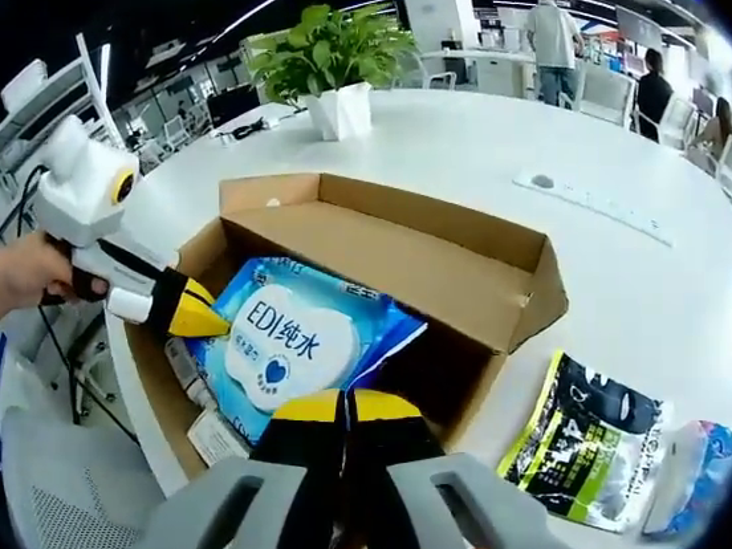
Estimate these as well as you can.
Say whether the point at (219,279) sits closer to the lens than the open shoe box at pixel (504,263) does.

no

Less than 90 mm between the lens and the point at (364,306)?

no

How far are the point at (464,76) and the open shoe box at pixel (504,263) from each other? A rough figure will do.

4829 mm

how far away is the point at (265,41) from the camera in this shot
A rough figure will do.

418 mm

